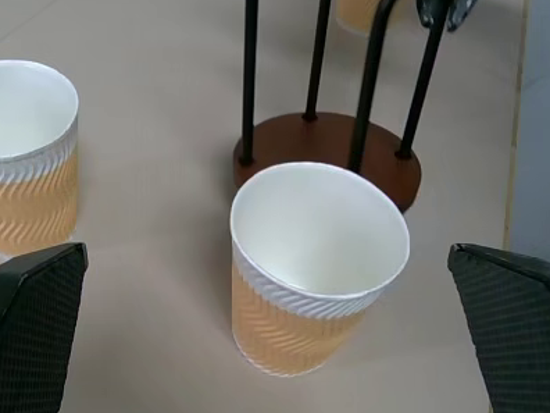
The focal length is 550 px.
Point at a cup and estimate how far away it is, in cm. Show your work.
Pixel: (318, 238)
Edges: (320, 164), (320, 365)
Size in the image = 365 − 164 = 201 px
True size ≈ 8.8 cm
Distance = focal length × true size / size in the image = 550 × 8.8 / 201 = 24.1 cm
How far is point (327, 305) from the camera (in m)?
0.195
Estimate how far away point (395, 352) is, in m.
0.284
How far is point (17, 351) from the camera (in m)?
0.071
